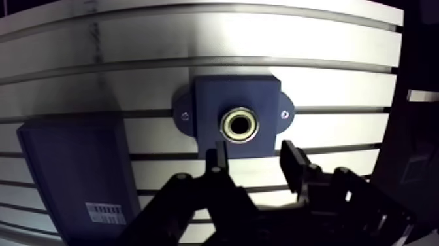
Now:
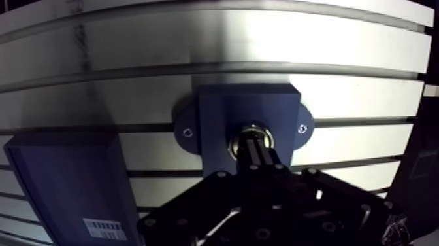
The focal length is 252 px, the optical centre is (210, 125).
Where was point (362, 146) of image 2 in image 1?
[342, 133]
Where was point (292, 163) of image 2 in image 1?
[276, 147]
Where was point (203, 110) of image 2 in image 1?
[199, 95]
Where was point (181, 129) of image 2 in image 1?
[179, 114]
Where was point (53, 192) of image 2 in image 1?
[59, 177]
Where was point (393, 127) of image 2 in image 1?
[370, 117]
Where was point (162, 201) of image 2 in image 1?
[161, 183]
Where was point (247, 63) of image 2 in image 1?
[237, 57]
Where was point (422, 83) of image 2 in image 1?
[395, 76]
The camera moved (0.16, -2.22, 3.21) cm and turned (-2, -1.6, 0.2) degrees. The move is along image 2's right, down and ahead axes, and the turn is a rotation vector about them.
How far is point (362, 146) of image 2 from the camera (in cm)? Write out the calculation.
Same point in image 1: (342, 133)
Lens distortion: too large to triangulate
Depth by eye ≈ 22.5 cm
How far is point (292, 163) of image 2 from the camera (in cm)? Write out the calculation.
Same point in image 1: (276, 147)
Lens distortion: small
Without the rotation = (276, 147) rotated by (2, 1.6, -0.2) degrees = (283, 138)
Parallax in y = 138 - 163 = -25 px
Pixels from centre = 138 - 125 = 13 px
Depth = (focal length × move down - pixels from centre × move ahead) / parallax = (252 × (-2.22) - 13 × 3.21) / (-25) = (-559.44 - 41.73) / (-25) = -601.17 / (-25) = 24.0 cm
